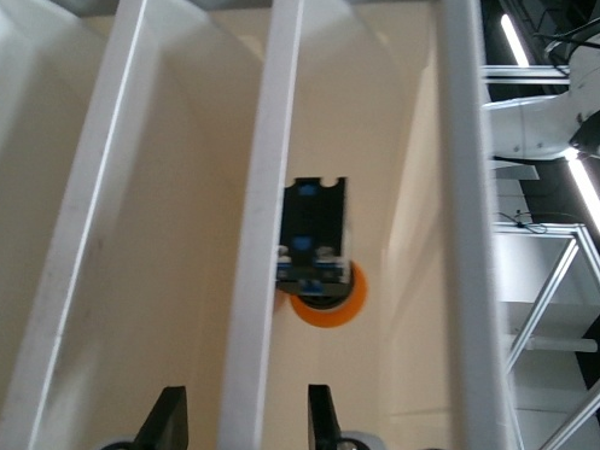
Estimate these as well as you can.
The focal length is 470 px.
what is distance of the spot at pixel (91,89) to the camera 254 millimetres.
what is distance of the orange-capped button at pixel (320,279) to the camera 179 millimetres.
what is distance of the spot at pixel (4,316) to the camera 206 millimetres.
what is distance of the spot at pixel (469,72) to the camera 166 millimetres.
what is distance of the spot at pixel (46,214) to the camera 236 millimetres.
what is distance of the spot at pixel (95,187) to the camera 162 millimetres.
